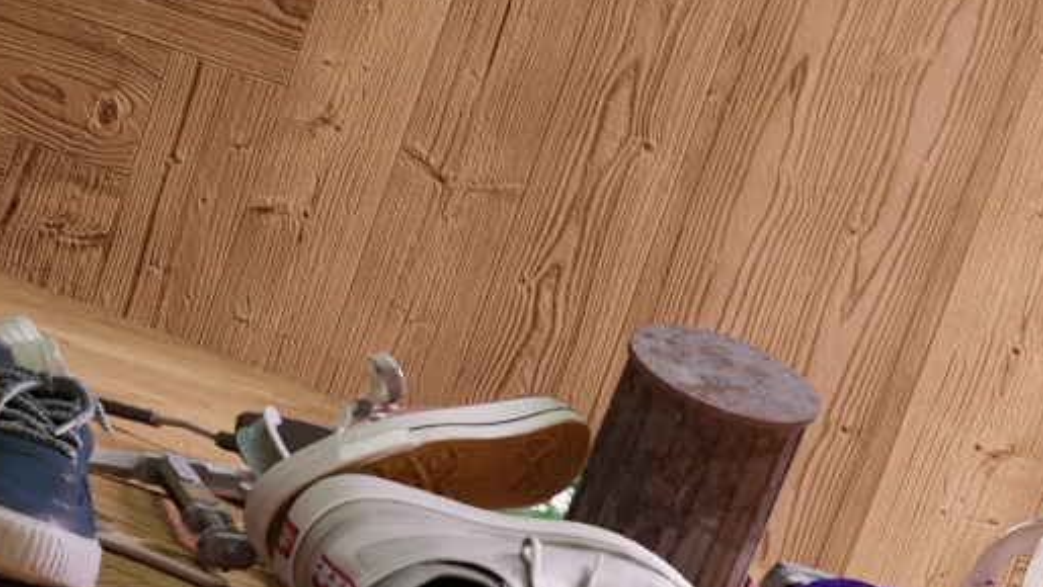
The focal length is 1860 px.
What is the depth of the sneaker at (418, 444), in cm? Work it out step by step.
Edge pixels: (247, 496), (591, 433)
Actual span across the view ≈ 19.5 cm
Span in the image = √((591 − 247)² + (496 − 433)²) = 350 px
Distance from the camera = focal length × actual span / span in the image = 1860 × 19.5 / 350 = 103.6 cm
